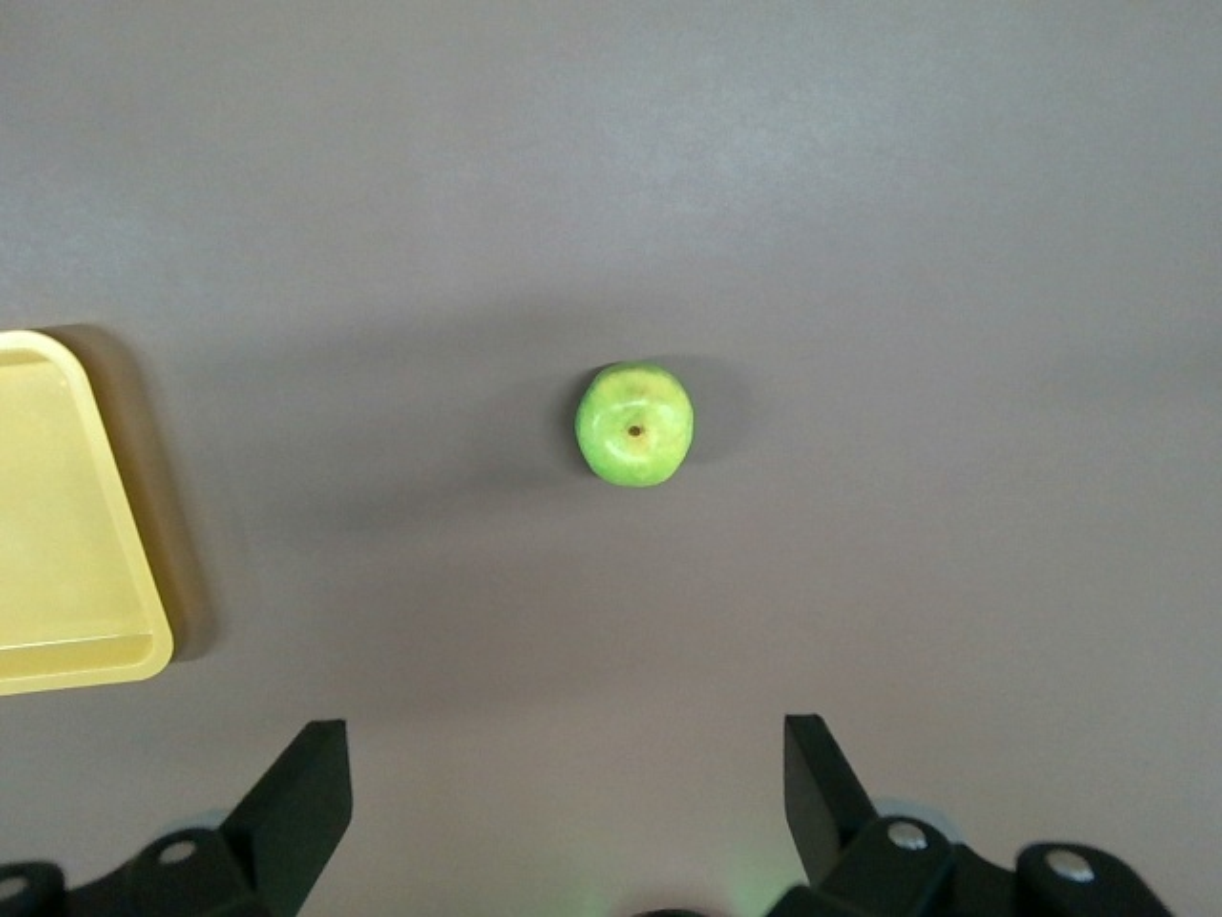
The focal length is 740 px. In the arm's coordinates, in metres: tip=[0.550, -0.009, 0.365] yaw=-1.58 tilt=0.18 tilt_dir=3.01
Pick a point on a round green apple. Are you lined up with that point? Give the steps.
Round green apple: at (634, 411)
Going straight down, the gripper lands at: (602, 414)
Offset right in the image ≈ 0.020 m
Offset up in the image ≈ 0.002 m
Image right, in the arm's axes = (cos(yaw), sin(yaw)) = (cos(-1.58), sin(-1.58)) = (-0.009, -1.000)
Image up, in the arm's axes = (-sin(yaw), cos(yaw)) = (1.000, -0.009)
Move = offset right × image right + offset up × image up = 0.020 × (-0.009, -1.000) + 0.002 × (1.000, -0.009) = (0.002, -0.020) m
Goal = tip + move = (0.550, -0.009) + (0.002, -0.020) = (0.552, -0.029) m
Length of the move = √(0.002² + (-0.020)²) = 0.02010 m
Lined up (within 0.02 m)? 0.02010 ≥ 0.02, so no
